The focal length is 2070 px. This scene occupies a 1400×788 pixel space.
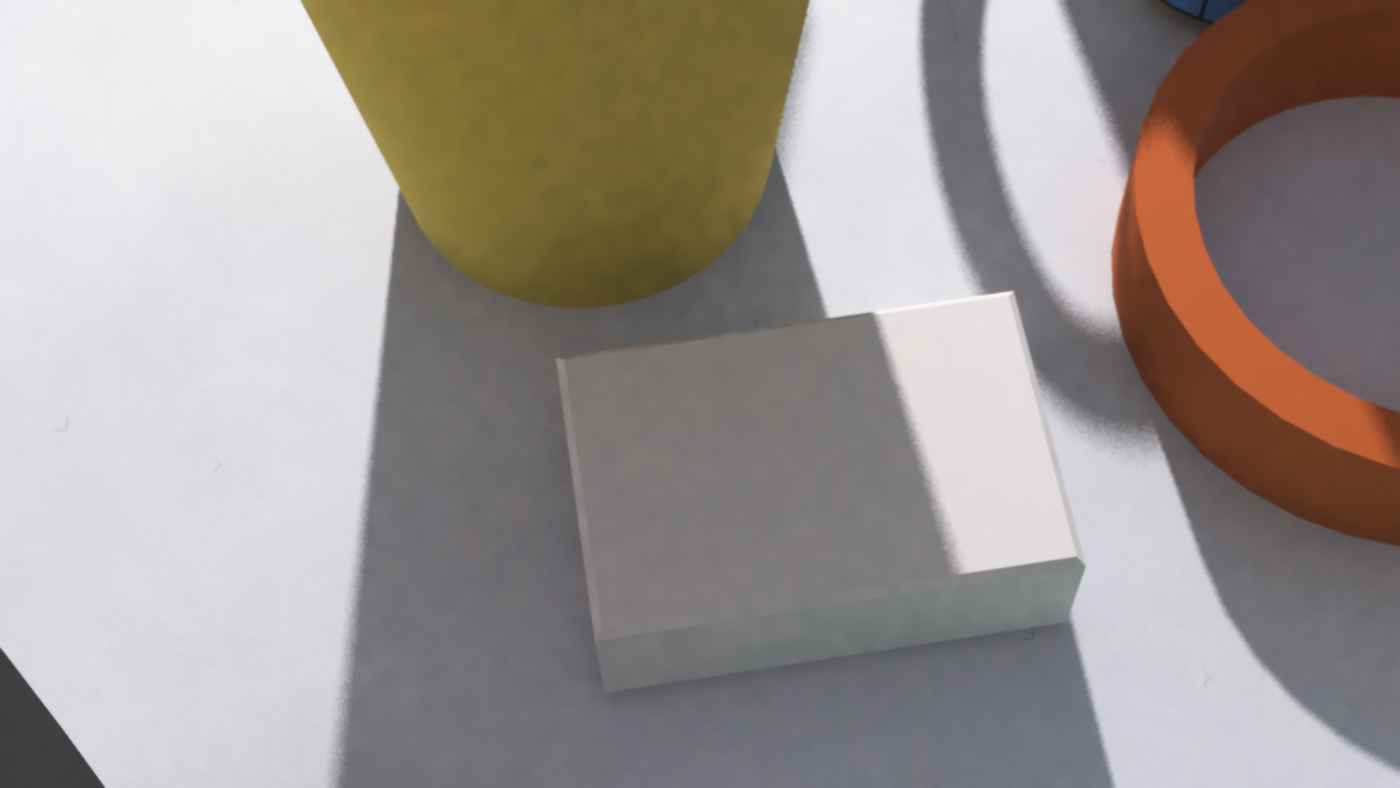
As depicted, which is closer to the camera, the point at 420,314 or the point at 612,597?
the point at 612,597

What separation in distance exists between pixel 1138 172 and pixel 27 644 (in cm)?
18.5

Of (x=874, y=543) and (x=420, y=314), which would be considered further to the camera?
(x=420, y=314)

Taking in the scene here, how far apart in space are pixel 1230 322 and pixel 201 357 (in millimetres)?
163

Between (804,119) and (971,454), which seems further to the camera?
(804,119)

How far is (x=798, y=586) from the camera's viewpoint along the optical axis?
0.29 meters

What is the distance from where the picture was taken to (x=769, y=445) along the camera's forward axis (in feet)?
0.98

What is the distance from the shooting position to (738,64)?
0.28m

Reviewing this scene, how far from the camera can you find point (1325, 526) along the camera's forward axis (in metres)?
0.32

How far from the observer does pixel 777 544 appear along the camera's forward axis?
0.960ft

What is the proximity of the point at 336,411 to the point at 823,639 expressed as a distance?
0.09 metres

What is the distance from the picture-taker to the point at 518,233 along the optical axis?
0.31m

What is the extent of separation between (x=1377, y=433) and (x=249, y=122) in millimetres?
193

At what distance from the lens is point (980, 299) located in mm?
311

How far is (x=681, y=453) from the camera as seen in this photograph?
11.80 inches

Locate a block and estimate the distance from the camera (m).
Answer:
(816, 491), 0.296 m

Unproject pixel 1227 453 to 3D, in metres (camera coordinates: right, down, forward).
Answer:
(0.081, 0.009, 0.317)

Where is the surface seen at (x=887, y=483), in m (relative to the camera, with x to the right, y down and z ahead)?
(0.027, 0.013, 0.297)
